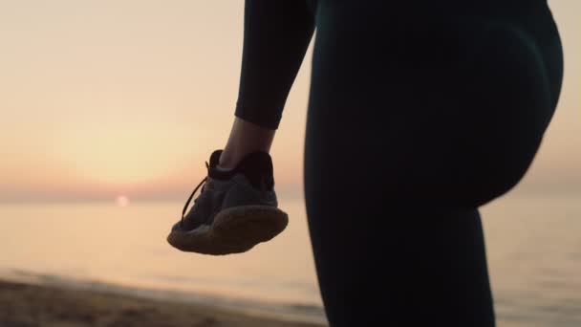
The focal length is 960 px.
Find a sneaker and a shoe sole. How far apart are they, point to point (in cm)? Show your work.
Sneaker: pixel (231, 208), depth ≈ 151.7 cm
Shoe sole: pixel (232, 230), depth ≈ 149.8 cm
Gap across the image ≈ 3.3 cm
Depth gap = 151.7 − 149.8 = 1.9 cm
Straight-line distance = √(gap across the image² + depth gap²) = √(3.3² + 1.9²) = 3.8 cm
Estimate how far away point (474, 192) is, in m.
1.02
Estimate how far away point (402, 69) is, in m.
1.00
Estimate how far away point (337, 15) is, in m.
1.02
